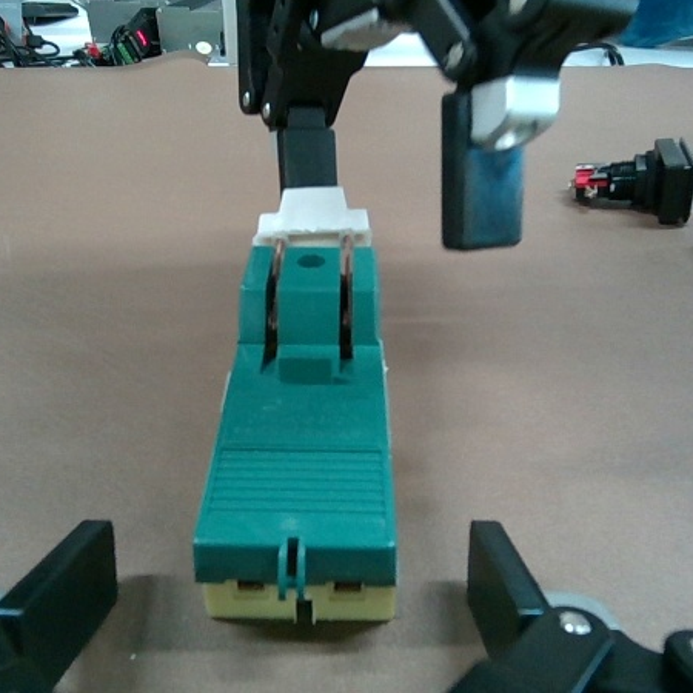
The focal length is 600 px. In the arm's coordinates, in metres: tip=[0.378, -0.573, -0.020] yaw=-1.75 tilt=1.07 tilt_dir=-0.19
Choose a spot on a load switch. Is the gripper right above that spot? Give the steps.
Load switch: pixel (302, 447)
Where the gripper would land: (292, 555)
Error right in the image ≈ 0.004 m
Error up in the image ≈ 0.002 m
Image right, in the arm's axes = (cos(yaw), sin(yaw)) = (cos(-1.75), sin(-1.75)) = (-0.178, -0.984)
Image up, in the arm's axes = (-sin(yaw), cos(yaw)) = (0.984, -0.178)
Move = error right · image right + error up · image up = 0.004 · (-0.178, -0.984) + 0.002 · (0.984, -0.178) = (0.001, -0.004) m
Target = tip + move = (0.378, -0.573) + (0.001, -0.004) = (0.379, -0.577) m
Length of the move = √(0.001² + (-0.004)²) = 0.004 m
Lined up (within 0.02 m)? 0.004 < 0.02, so yes
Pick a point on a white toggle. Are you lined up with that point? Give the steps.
White toggle: pixel (313, 219)
Where the gripper would land: (292, 555)
Error right in the image ≈ 0.004 m
Error up in the image ≈ 0.088 m
Image right, in the arm's axes = (cos(yaw), sin(yaw)) = (cos(-1.75), sin(-1.75)) = (-0.178, -0.984)
Image up, in the arm's axes = (-sin(yaw), cos(yaw)) = (0.984, -0.178)
Move = error right · image right + error up · image up = 0.004 · (-0.178, -0.984) + 0.088 · (0.984, -0.178) = (0.086, -0.020) m
Target = tip + move = (0.378, -0.573) + (0.086, -0.020) = (0.464, -0.593) m
Length of the move = √(0.086² + (-0.020)²) = 0.088 m
Lined up (within 0.02 m)? 0.088 ≥ 0.02, so no
